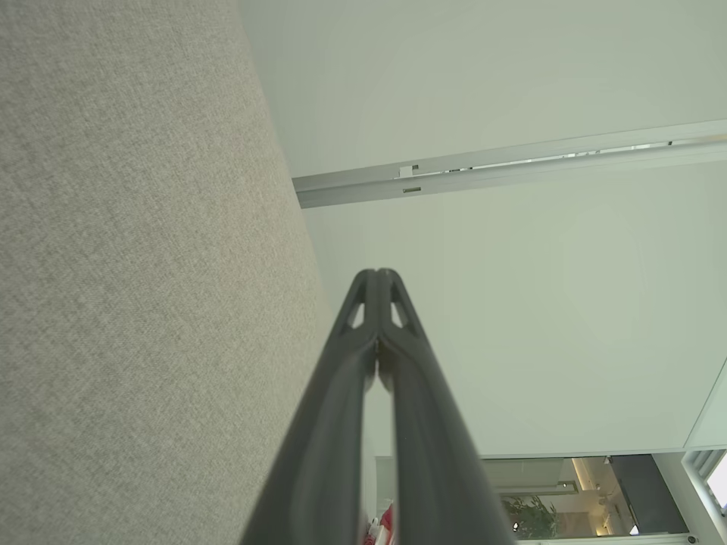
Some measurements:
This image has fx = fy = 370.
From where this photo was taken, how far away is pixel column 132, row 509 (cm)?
Maybe 17.0 cm.
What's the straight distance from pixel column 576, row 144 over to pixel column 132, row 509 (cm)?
It comes to 70.4 cm.
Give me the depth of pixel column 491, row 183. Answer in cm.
Close to 66.0 cm.
